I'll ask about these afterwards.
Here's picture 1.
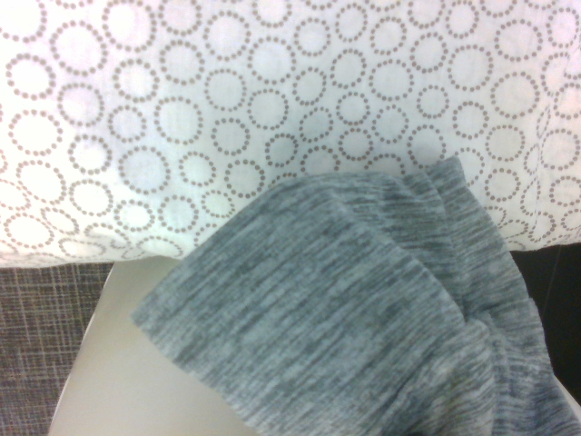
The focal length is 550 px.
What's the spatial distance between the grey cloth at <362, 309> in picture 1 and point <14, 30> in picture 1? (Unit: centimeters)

12.5 centimeters

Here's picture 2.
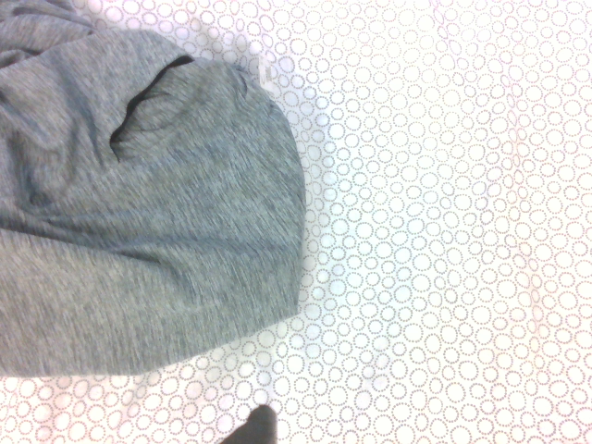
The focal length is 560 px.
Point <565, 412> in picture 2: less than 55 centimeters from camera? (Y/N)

Y

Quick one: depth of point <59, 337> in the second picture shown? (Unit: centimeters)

38.3 centimeters

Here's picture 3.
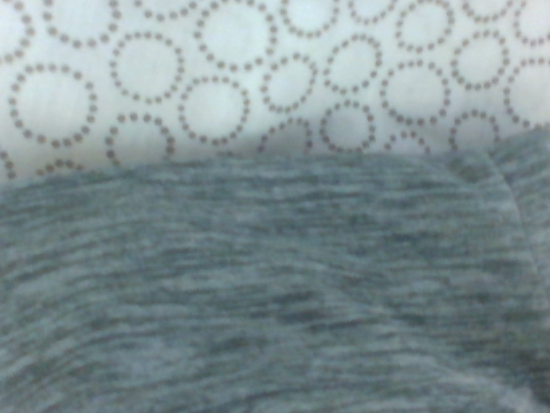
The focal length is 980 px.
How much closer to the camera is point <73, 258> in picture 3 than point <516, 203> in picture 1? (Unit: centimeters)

4.6 centimeters

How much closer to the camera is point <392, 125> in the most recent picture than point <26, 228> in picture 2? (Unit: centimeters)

20.5 centimeters

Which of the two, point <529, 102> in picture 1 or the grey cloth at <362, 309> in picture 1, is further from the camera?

point <529, 102> in picture 1

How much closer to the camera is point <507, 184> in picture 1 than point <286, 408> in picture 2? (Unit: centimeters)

21.6 centimeters

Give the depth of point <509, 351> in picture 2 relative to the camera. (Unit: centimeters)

42.1 centimeters

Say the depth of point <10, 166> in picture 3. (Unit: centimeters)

17.2 centimeters

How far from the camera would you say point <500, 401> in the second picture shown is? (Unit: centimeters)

41.8 centimeters

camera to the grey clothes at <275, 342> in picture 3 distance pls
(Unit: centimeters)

16.2 centimeters

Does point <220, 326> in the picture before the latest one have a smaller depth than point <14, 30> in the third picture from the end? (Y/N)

N

